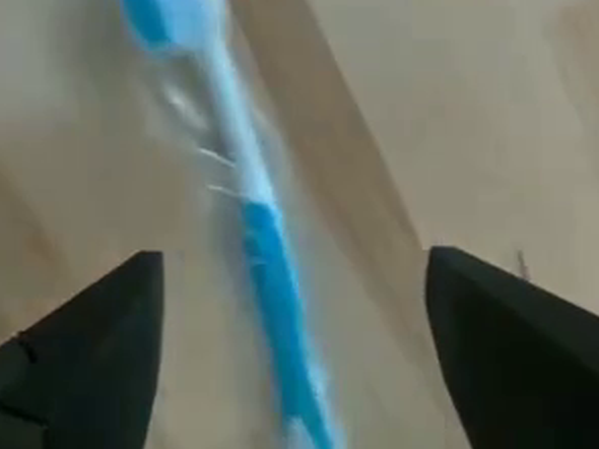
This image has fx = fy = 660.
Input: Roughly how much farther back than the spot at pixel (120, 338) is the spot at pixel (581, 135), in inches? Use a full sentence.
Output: How much farther the spot at pixel (581, 135) is than the spot at pixel (120, 338) from the camera: 2.9 in.
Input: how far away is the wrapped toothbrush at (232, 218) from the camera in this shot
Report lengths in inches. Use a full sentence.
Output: The camera sees the wrapped toothbrush at (232, 218) at a depth of 5.7 in.
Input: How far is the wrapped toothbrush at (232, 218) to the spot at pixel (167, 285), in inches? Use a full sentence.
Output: The vector from the wrapped toothbrush at (232, 218) to the spot at pixel (167, 285) has a length of 0.8 in.
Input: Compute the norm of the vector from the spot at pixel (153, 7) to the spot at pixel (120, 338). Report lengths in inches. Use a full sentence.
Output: The distance from the spot at pixel (153, 7) to the spot at pixel (120, 338) is 3.0 in.
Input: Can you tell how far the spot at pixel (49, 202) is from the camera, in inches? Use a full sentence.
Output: The photo places the spot at pixel (49, 202) at a depth of 5.4 in.
